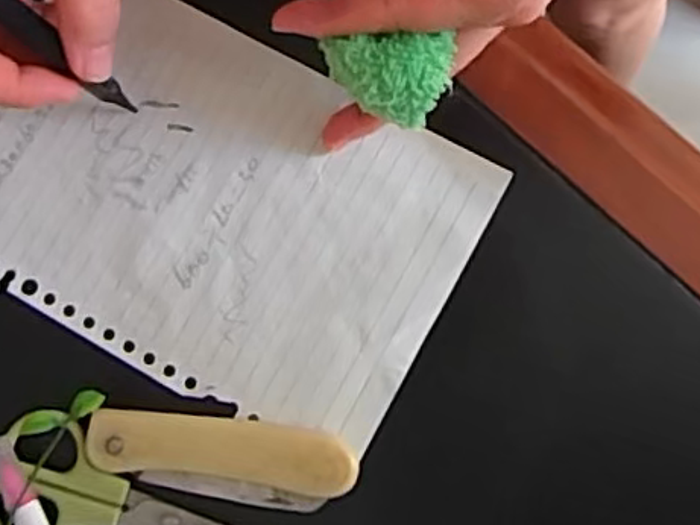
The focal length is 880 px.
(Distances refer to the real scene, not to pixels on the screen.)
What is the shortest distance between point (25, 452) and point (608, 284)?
0.232 m

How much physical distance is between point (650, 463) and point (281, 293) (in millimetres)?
152

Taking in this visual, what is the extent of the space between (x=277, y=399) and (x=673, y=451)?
15.0 centimetres

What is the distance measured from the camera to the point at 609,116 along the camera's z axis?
0.358m

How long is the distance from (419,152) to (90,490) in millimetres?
181

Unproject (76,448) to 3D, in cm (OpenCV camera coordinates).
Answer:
(-10.3, 6.9, 34.2)

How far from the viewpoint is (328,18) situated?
310 mm

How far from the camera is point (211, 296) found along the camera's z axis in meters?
0.352

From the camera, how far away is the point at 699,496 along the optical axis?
1.113ft

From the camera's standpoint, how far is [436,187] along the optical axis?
1.166ft

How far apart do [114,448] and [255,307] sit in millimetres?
74

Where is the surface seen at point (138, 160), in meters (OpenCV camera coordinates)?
(-0.087, -0.043, 0.360)

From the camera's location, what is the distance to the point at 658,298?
1.152ft

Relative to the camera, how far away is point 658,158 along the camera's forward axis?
354mm

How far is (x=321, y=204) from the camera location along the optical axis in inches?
14.07

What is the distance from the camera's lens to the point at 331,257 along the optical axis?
354 mm

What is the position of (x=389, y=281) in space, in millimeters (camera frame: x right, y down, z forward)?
(15, 7, 352)

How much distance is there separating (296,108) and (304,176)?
0.096 feet
